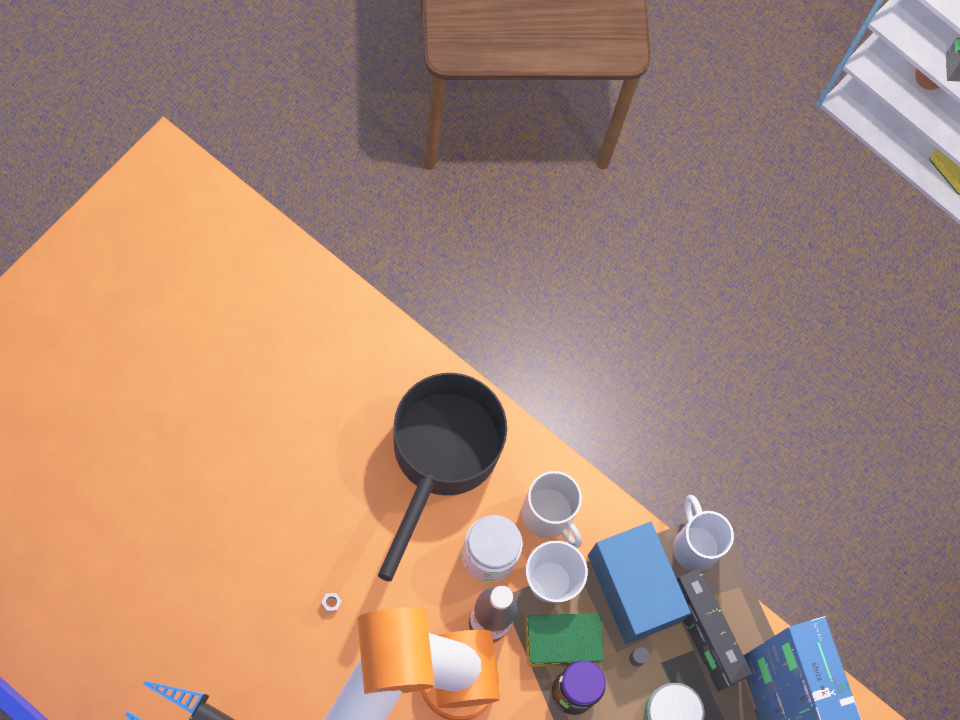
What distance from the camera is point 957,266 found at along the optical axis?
370.7cm

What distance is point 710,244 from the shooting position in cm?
367.9

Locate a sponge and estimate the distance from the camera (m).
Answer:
(563,639), 2.495 m

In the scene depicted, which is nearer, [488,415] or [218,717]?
[218,717]

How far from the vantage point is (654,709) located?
2.478 metres

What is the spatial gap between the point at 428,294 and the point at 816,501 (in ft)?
3.017

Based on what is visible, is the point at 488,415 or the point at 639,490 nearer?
the point at 488,415

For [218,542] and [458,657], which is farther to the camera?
[218,542]

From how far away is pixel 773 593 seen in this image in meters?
3.453

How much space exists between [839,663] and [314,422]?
0.871 metres

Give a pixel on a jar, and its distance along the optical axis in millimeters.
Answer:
(491, 548), 2464 millimeters

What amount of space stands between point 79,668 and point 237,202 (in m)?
0.767

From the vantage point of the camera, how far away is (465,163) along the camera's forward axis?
3694mm

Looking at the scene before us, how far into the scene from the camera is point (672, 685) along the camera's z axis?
2491 millimetres

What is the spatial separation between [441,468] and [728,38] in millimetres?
1650

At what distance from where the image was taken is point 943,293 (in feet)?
12.088

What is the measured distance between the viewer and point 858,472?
11.632ft

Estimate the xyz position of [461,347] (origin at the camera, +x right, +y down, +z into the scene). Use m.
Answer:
(-0.039, -0.026, 3.564)

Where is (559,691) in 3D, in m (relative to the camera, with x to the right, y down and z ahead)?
(0.114, 0.473, 2.420)
